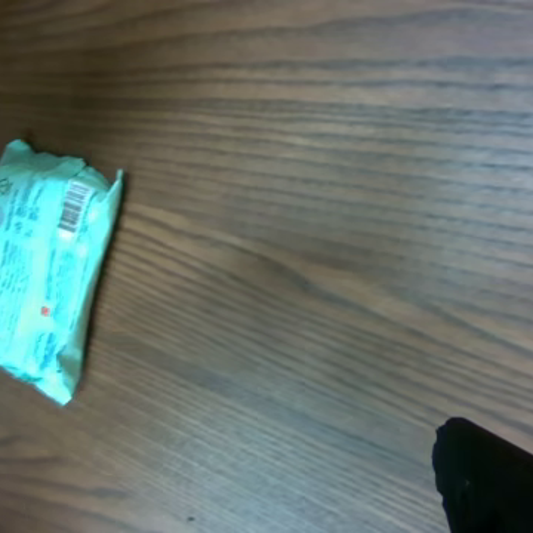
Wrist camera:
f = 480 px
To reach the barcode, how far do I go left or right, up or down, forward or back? Left by 2.6 inches / up by 0.1 inches / forward by 6.5 inches
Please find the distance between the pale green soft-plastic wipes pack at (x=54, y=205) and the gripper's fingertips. Roughly 7.3 inches
